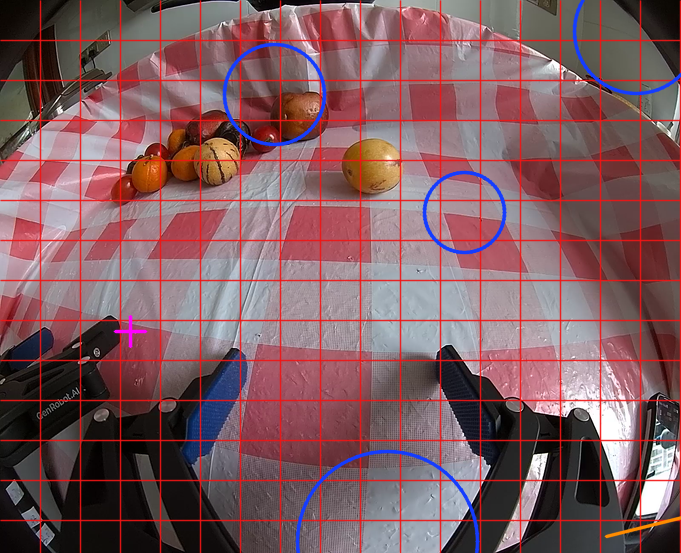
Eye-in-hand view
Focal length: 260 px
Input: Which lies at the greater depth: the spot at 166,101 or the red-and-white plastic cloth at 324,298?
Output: The spot at 166,101
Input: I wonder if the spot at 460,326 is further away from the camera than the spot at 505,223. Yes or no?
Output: No
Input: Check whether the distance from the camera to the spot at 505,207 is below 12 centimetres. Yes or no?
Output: No
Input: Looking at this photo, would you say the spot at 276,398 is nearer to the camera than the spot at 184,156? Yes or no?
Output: Yes
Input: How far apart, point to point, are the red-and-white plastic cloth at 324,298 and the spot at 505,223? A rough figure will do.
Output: 16 centimetres
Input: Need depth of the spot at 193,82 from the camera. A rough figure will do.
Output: 22 centimetres
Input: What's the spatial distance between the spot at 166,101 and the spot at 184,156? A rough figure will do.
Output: 15 centimetres
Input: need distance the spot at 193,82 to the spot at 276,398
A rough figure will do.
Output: 37 centimetres
